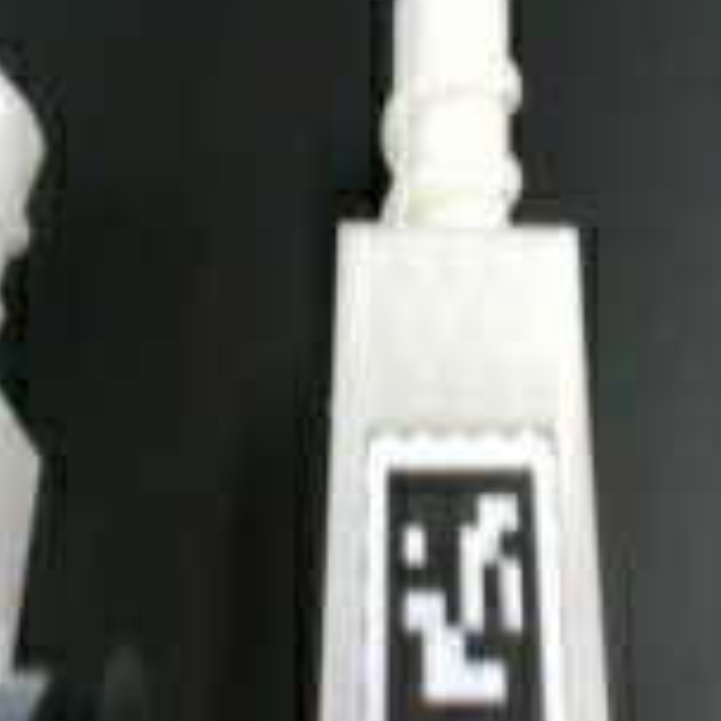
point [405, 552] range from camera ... 97 millimeters
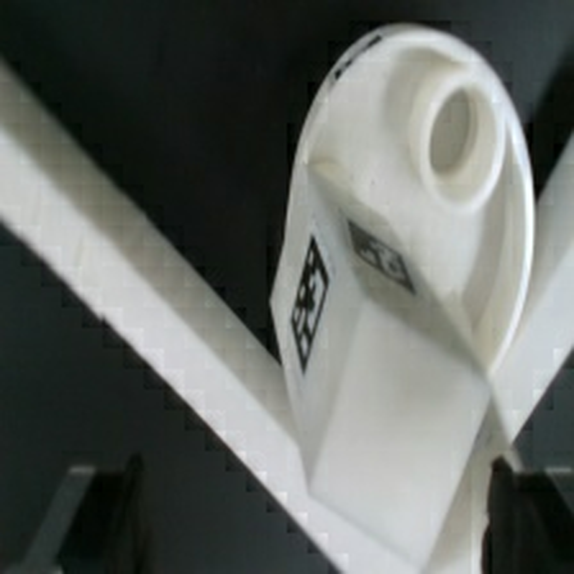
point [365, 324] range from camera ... 95 millimeters
